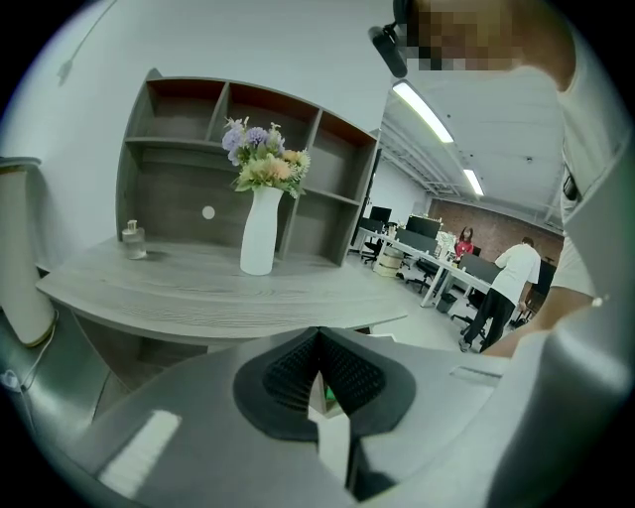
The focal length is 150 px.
Question: Please compute the straight-line distance between the point at (428, 137) and the grey desk located at (199, 293).
Answer: around 353.0 centimetres

Question: Tell me the depth offset from the grey desk located at (199, 293) to the point at (223, 263).
Answer: around 14.1 centimetres

Question: Who is nearer to the camera, the point at (377, 167) or the point at (428, 137)?
Answer: the point at (428, 137)

Question: How far into the scene is the point at (418, 137), counting from the camera?
Answer: around 204.8 centimetres

Question: Quick one: the point at (210, 278) nearer the lens than the point at (442, 317)?
Answer: yes

Question: is the point at (205, 267) further away than 50 centimetres from cam
Answer: no

Question: need distance the point at (418, 137) to the point at (377, 167)
Answer: around 116.4 centimetres

